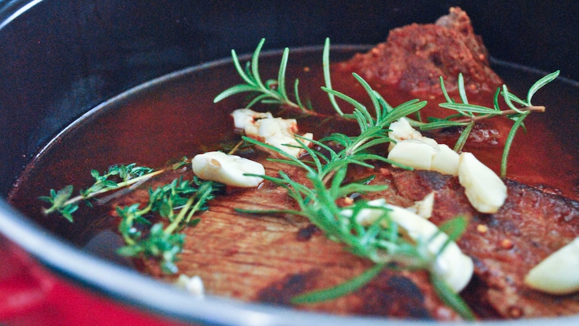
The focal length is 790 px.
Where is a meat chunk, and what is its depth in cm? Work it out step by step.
Pixel: (429, 58)
Edges: (342, 64), (487, 54)
Span in the image = √((487 - 342)² + (64 - 54)²) = 145 px
Actual span ≈ 6.8 cm
Distance = focal length · actual span / span in the image = 790 · 6.8 / 145 = 37.0 cm
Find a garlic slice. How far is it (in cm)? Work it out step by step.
Pixel: (425, 232)
Edges: (369, 202), (471, 276)
Span in the image = √((471 - 369)² + (276 - 202)²) = 126 px
Actual span ≈ 3.6 cm
Distance = focal length · actual span / span in the image = 790 · 3.6 / 126 = 22.6 cm
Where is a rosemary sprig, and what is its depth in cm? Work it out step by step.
Pixel: (336, 189)
Edges: (324, 88), (463, 316)
Span in the image = √((463 - 324)² + (316 - 88)²) = 267 px
Actual span ≈ 8.1 cm
Distance = focal length · actual span / span in the image = 790 · 8.1 / 267 = 24.0 cm
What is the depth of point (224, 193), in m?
0.28
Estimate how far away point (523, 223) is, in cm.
25.7
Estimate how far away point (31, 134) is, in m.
0.31
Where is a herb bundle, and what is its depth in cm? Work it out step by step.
Pixel: (139, 216)
Edges: (42, 196), (198, 220)
Span in the image = √((198 - 42)² + (220 - 196)²) = 158 px
Actual span ≈ 5.2 cm
Distance = focal length · actual span / span in the image = 790 · 5.2 / 158 = 26.0 cm
